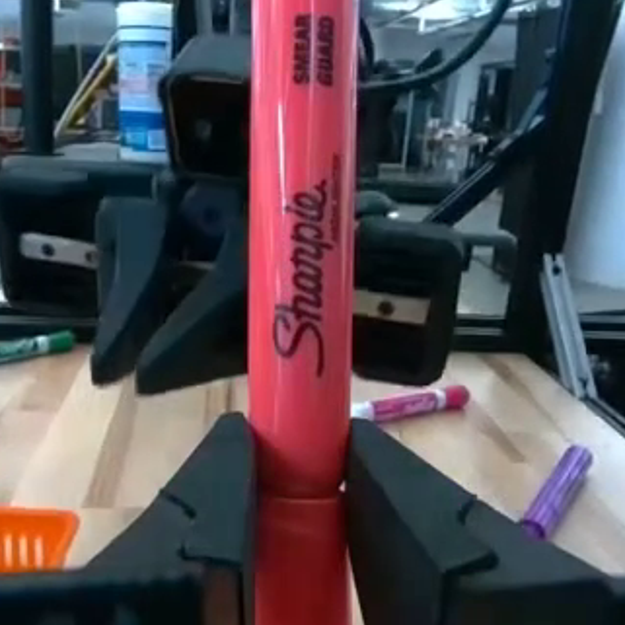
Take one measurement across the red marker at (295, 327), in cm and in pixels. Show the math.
True span: about 1.6 cm
Opposite edges: (247, 327), (351, 328)
Apparent span = sqrt((351 - 247)^2 + (328 - 327)^2) = 104 px
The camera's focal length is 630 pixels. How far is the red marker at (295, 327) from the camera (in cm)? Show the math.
Distance from the camera = focal length * true span / apparent span = 630 * 1.6 / 104 = 9.7 cm
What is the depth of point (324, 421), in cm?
9.6
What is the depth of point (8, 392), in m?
0.53
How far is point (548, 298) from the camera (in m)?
0.62
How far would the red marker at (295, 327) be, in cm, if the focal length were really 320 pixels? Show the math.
Distance from the camera = focal length * true span / apparent span = 320 * 1.6 / 104 = 4.9 cm
